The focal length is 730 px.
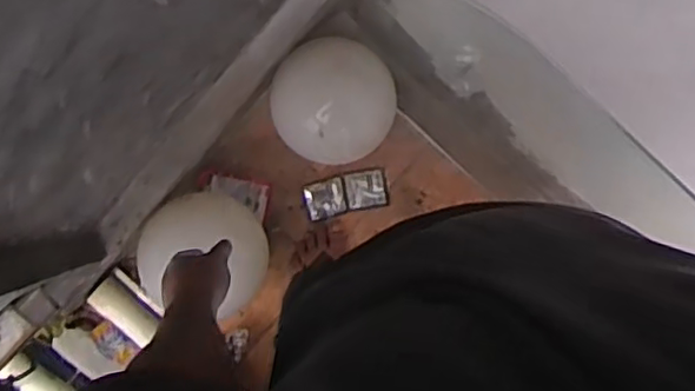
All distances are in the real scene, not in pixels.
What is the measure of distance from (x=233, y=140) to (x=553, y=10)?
0.642 m

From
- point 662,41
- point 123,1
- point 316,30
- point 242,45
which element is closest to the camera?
point 123,1

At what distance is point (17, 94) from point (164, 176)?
26.36 inches

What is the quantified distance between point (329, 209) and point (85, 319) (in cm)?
50.1

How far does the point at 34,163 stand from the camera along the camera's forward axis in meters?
0.617

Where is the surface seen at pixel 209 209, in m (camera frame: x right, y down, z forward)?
(-0.243, 0.024, 1.287)

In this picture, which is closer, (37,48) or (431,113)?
(37,48)

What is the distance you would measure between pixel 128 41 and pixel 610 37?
0.562 metres

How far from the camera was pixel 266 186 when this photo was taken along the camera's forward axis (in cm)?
139.4

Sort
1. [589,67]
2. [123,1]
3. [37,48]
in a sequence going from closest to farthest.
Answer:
[37,48] < [123,1] < [589,67]

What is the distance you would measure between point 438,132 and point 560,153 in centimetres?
25.2

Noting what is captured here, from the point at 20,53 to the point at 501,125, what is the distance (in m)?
1.015

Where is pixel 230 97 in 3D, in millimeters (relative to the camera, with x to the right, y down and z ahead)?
(-185, -155, 1154)

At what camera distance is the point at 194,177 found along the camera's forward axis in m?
1.334

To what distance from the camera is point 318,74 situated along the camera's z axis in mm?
1238

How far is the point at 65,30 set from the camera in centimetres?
47.1

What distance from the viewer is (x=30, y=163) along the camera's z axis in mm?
602

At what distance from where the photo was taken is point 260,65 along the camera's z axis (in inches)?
45.31

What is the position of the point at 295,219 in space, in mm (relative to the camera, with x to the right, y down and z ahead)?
(-102, 47, 1418)

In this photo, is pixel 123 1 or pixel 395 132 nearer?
pixel 123 1

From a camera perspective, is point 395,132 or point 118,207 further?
point 395,132

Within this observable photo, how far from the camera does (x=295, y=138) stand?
4.164ft

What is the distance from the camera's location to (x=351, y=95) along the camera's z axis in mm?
1233
